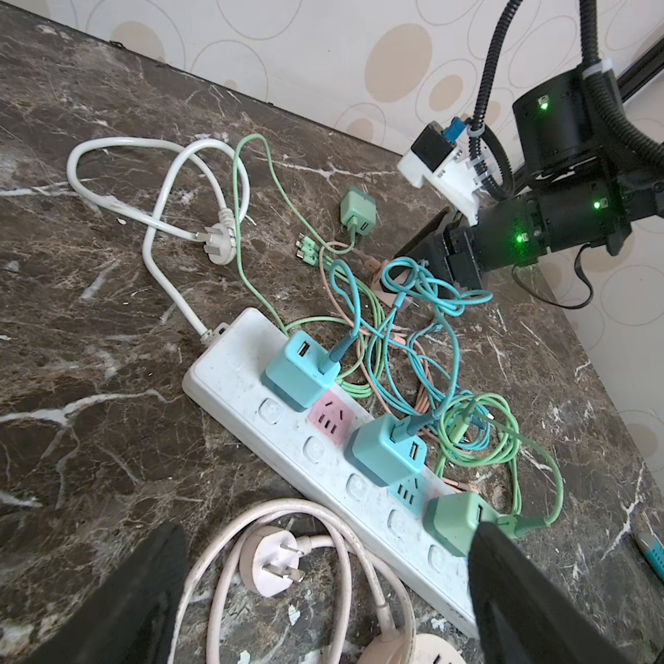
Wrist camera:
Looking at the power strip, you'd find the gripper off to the right in this shot.
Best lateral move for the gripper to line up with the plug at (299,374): left.
